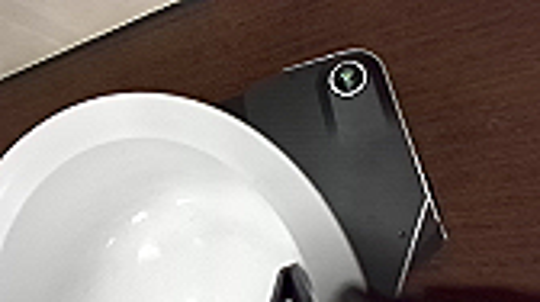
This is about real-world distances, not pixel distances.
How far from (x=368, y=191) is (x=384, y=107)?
0.121 m

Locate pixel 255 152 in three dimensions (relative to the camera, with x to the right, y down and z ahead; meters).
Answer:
(-0.007, 0.001, 0.139)

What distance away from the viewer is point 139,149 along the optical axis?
15.7cm

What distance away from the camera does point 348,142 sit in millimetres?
419

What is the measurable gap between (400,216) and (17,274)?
0.374 meters

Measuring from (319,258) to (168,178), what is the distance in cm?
9.4

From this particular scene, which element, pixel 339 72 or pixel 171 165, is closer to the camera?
pixel 171 165

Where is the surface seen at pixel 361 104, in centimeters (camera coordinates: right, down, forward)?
(13.4, -6.8, 42.3)

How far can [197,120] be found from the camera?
5.71 inches

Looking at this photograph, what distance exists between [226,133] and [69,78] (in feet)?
3.091

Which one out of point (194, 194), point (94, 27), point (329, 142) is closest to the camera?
point (194, 194)

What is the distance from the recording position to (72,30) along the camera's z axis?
2.830ft

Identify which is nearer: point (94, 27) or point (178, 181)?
point (178, 181)

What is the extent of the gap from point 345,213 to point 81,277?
31.7cm

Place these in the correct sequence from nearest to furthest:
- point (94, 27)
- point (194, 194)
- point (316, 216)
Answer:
point (316, 216) → point (194, 194) → point (94, 27)

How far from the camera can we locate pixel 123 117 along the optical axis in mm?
150

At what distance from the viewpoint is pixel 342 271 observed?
12.6cm

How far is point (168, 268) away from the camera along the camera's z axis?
160 millimetres

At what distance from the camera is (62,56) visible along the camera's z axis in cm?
87.1

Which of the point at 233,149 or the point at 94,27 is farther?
the point at 94,27

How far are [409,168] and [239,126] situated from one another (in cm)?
31.9

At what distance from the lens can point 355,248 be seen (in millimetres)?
384

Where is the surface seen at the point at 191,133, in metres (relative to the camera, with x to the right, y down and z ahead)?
(-0.040, -0.009, 0.148)
